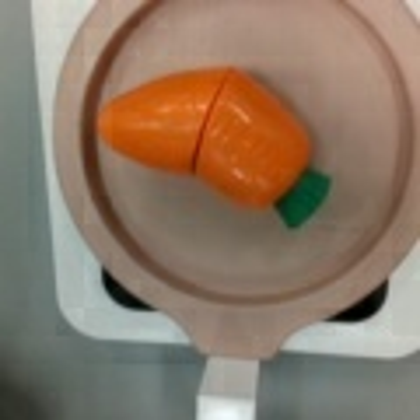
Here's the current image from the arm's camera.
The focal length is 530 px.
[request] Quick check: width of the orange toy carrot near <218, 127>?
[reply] 3.2 cm
